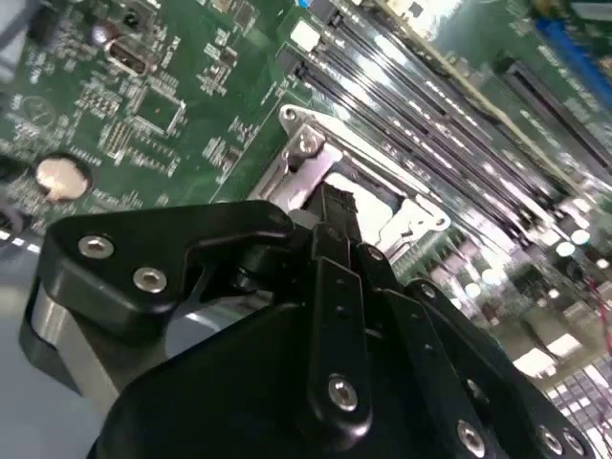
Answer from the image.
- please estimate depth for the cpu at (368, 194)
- Estimated at 17.8 centimetres.
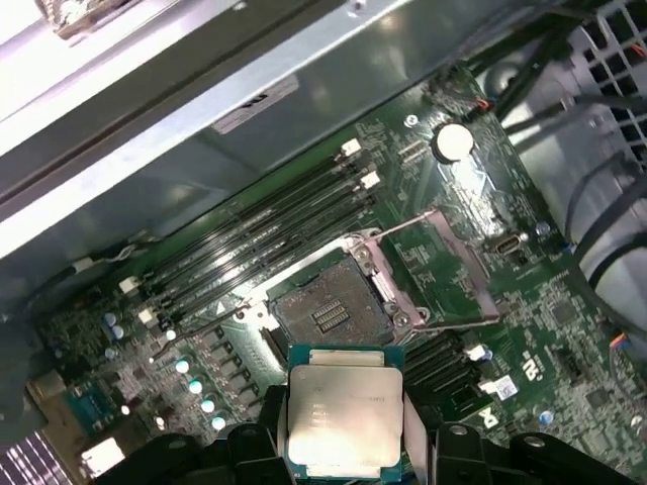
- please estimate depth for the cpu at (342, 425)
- Estimated at 15.3 centimetres.
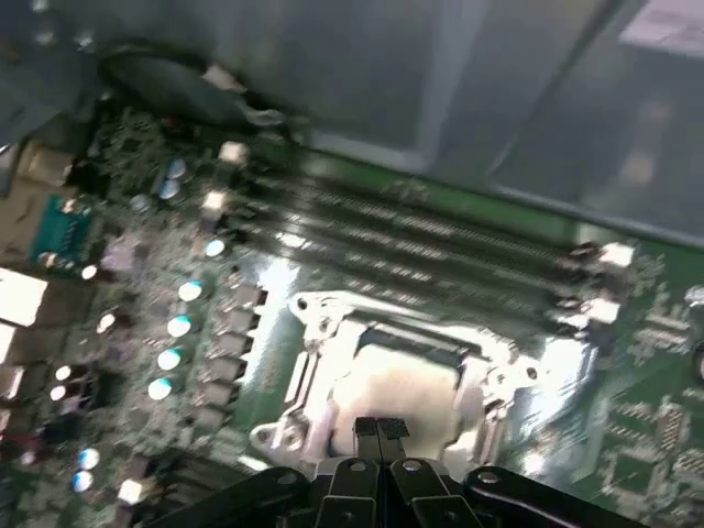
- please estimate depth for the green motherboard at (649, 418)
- Estimated at 16.6 centimetres.
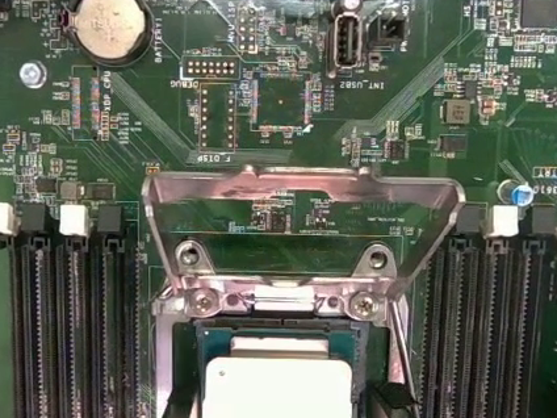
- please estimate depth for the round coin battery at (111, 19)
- Estimated at 14.3 centimetres.
